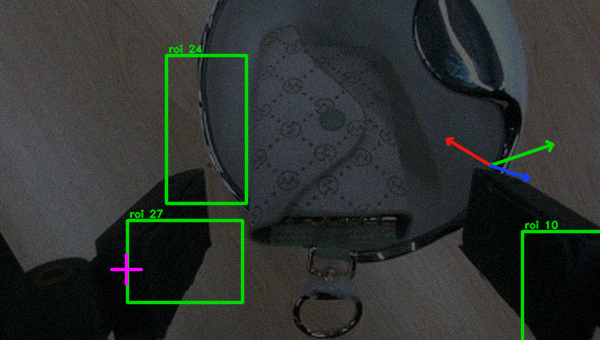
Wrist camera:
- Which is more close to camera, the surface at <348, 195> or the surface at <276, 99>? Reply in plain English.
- Going with the surface at <348, 195>.
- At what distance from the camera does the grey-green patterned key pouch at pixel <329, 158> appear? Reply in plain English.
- Looks like 13.3 centimeters.
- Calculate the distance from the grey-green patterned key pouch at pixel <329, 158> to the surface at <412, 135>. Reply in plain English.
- Around 6.3 centimeters, point to point.
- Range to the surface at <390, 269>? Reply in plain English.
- Depth: 22.9 centimeters.
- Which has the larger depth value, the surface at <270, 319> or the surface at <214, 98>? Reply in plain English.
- The surface at <270, 319> is the farther one.
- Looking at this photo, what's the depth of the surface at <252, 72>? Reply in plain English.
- Maybe 17.4 centimeters.
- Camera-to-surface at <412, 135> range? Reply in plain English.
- The depth is 17.4 centimeters.
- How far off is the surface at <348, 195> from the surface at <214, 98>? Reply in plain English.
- My estimate is 7.3 centimeters.
